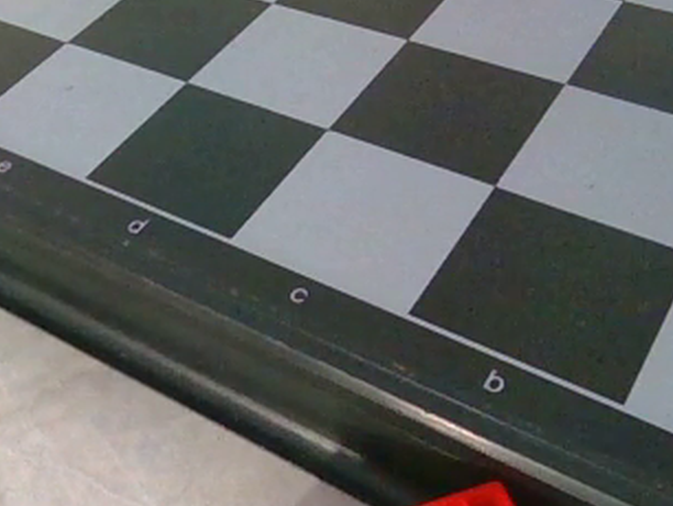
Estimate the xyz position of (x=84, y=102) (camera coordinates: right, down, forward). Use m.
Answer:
(-0.062, -0.037, 0.210)

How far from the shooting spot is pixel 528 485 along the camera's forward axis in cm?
15.4

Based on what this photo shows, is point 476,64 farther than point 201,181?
Yes

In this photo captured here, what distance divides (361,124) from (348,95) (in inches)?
0.44

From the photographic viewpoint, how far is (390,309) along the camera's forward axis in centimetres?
16.5

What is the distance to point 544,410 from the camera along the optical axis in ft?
0.493

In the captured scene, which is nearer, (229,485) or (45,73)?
(229,485)

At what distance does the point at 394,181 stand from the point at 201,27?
7.8 cm

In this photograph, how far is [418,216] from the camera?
0.182 metres

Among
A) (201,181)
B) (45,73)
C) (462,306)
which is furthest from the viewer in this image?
(45,73)

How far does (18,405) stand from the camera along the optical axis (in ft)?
0.641

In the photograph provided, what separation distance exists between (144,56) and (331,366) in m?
0.109

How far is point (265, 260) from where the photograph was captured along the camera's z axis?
17.3 centimetres

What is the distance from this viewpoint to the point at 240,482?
0.183 meters

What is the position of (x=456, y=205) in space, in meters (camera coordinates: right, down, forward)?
(0.024, -0.009, 0.185)

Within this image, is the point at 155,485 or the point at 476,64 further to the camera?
the point at 476,64

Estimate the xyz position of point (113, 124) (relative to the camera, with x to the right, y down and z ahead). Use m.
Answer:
(-0.053, -0.031, 0.204)

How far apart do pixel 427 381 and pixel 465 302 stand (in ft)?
0.065

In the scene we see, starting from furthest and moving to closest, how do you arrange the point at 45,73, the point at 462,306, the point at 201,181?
the point at 45,73 → the point at 201,181 → the point at 462,306

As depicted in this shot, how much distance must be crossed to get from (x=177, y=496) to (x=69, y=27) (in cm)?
13.1

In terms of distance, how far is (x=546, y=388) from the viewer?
0.153 meters

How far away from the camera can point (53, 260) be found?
19.2 cm

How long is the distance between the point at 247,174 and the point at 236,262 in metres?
0.026
